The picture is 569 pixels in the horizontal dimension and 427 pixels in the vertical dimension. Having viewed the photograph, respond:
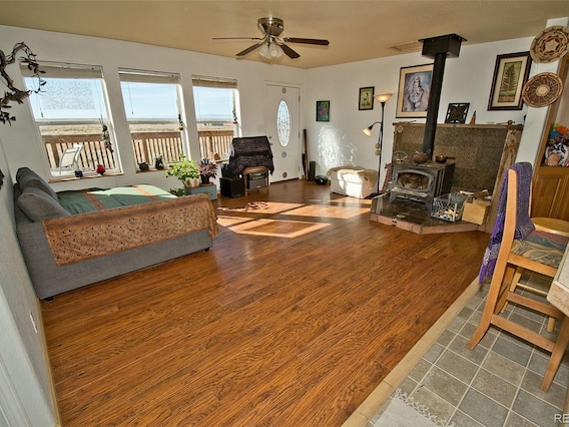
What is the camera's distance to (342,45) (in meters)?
4.21

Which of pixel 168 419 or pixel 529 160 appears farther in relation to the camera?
pixel 529 160

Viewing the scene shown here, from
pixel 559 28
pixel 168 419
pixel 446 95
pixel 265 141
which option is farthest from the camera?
pixel 265 141

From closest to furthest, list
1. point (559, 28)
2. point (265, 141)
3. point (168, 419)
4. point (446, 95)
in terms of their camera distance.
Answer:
point (168, 419) → point (559, 28) → point (446, 95) → point (265, 141)

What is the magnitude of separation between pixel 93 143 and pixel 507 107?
606cm

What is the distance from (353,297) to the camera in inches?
90.5

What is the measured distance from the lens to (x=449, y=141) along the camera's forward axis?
418cm

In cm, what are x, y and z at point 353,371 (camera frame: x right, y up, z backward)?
(40, -93, -164)

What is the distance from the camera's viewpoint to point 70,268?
239cm

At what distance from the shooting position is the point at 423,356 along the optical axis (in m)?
1.69

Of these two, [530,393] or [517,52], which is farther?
[517,52]

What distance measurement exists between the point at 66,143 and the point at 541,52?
20.2 ft

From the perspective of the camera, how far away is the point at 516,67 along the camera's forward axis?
12.0 ft

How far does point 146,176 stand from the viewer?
4835mm

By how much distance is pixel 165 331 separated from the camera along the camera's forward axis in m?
2.01

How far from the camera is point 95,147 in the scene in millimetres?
4470

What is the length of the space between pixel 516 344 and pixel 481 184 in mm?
2897

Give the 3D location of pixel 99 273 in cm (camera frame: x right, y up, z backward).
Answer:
(-161, -52, -255)

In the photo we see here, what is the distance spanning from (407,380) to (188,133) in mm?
4891

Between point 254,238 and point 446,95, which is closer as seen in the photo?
point 254,238

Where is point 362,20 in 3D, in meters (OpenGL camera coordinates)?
(0.87, 2.14, -3.10)

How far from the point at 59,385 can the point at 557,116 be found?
18.4 ft

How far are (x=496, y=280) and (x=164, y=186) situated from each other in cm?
489
